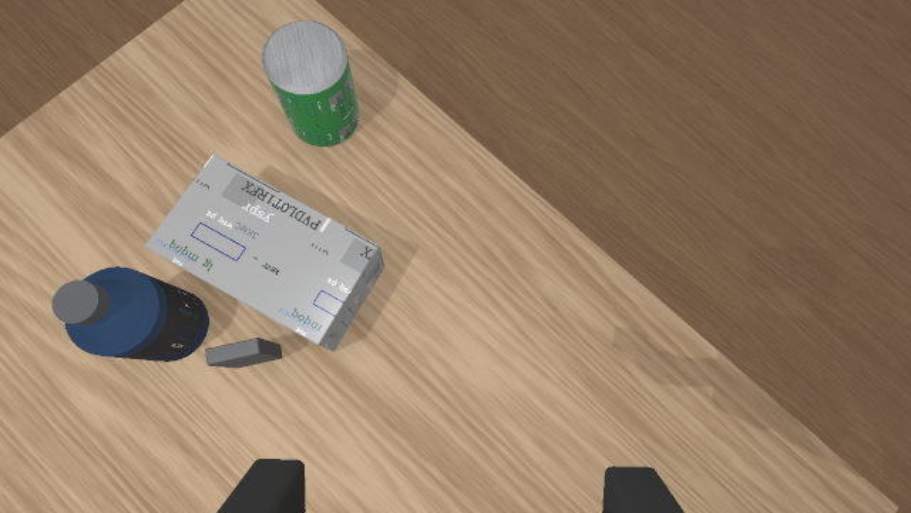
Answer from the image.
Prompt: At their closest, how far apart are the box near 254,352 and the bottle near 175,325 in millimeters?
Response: 34

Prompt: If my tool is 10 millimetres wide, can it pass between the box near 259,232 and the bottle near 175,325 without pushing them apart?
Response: Yep.

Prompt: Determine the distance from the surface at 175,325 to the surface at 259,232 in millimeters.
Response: 103

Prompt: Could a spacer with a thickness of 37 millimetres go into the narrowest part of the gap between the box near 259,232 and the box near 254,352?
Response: Nope.

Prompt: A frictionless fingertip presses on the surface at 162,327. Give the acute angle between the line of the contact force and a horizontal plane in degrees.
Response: 0

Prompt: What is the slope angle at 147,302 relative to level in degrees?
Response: 53

